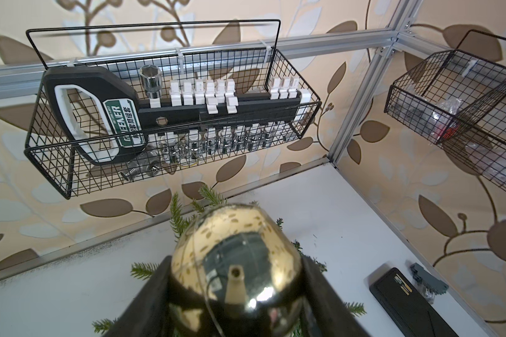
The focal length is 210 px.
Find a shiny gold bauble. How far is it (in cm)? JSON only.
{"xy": [236, 262], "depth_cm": 7.0}
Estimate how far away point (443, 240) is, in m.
0.55
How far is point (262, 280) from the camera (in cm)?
6.9
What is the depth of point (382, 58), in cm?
56.0
